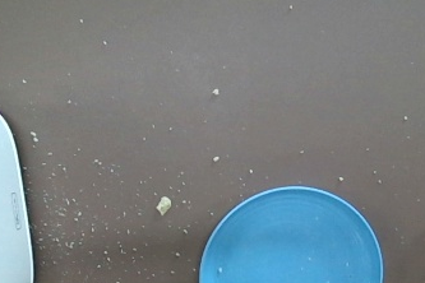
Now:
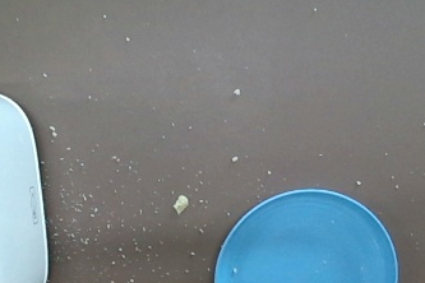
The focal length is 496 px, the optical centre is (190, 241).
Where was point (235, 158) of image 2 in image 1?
[216, 158]
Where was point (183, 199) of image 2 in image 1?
[165, 200]
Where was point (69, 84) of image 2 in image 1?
[48, 89]
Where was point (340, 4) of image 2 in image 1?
[315, 1]
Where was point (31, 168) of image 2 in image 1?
[12, 174]
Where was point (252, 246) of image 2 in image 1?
[236, 245]
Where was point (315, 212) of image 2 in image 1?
[298, 209]
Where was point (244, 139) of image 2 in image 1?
[225, 139]
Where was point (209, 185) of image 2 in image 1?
[192, 185]
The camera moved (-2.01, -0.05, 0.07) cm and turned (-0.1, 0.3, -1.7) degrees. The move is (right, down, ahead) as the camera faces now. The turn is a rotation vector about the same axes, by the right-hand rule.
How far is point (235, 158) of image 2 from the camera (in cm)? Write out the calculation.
Match in image 1: (216, 158)
Lens distortion: small
Without the rotation = (216, 158) rotated by (0.1, -0.3, 1.7) degrees = (216, 158)
Parallax in x = 216 - 235 = -19 px
Pixels from centre = 216 - 190 = 26 px
Depth = (focal length * move right - pixels from centre * move ahead) / parallax = (496 * (-2.01) - 26 * 0.07) / (-19) = (-996.96 - 1.82) / (-19) = -998.78 / (-19) = 52.6 cm
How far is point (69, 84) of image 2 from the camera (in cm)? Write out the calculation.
Match in image 1: (48, 89)
Lens distortion: small
Without the rotation = (48, 89) rotated by (0.1, -0.3, 1.7) degrees = (50, 84)
Parallax in x = 50 - 69 = -19 px
Pixels from centre = 50 - 190 = -140 px
Depth = (focal length * move right - pixels from centre * move ahead) / parallax = (496 * (-2.01) - (-140) * 0.07) / (-19) = (-996.96 - (-9.8)) / (-19) = -987.16 / (-19) = 52.0 cm
